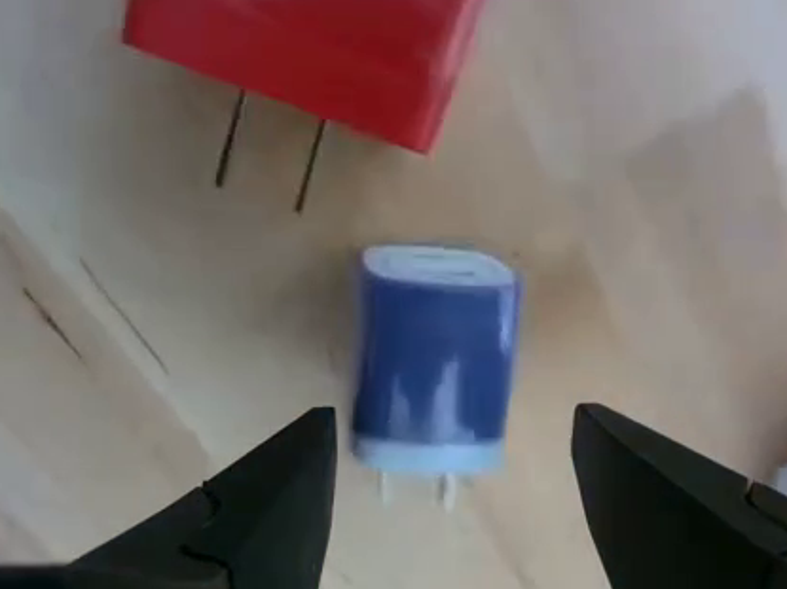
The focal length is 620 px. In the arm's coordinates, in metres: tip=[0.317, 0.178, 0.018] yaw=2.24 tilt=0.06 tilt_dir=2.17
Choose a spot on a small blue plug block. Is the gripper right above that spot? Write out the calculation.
Small blue plug block: at (437, 355)
Spot straight below the gripper: (470, 440)
Offset right in the image ~ -0.006 m
Offset up in the image ~ 0.018 m
Image right, in the arm's axes = (cos(yaw), sin(yaw)) = (cos(2.24), sin(2.24)) = (-0.620, 0.784)
Image up, in the arm's axes = (-sin(yaw), cos(yaw)) = (-0.784, -0.620)
Move = offset right * image right + offset up * image up = -0.006 * (-0.620, 0.784) + 0.018 * (-0.784, -0.620) = (-0.010, -0.016) m
New position = tip + move = (0.317, 0.178) + (-0.010, -0.016) = (0.307, 0.162) m
Length of the move = sqrt((-0.010)**2 + (-0.016)**2) = 0.019 m
Lined up (within 0.02 m)? 0.019 < 0.02, so yes
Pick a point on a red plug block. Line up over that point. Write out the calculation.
Red plug block: at (304, 67)
Spot straight below the gripper: (470, 440)
Offset right in the image ~ -0.025 m
Offset up in the image ~ 0.060 m
Image right, in the arm's axes = (cos(yaw), sin(yaw)) = (cos(2.24), sin(2.24)) = (-0.620, 0.784)
Image up, in the arm's axes = (-sin(yaw), cos(yaw)) = (-0.784, -0.620)
Move = offset right * image right + offset up * image up = -0.025 * (-0.620, 0.784) + 0.060 * (-0.784, -0.620) = (-0.032, -0.057) m
New position = tip + move = (0.317, 0.178) + (-0.032, -0.057) = (0.285, 0.121) m
Length of the move = sqrt((-0.032)**2 + (-0.057)**2) = 0.065 m
Already lined up (within 0.02 m)? 0.065 >= 0.02, so no
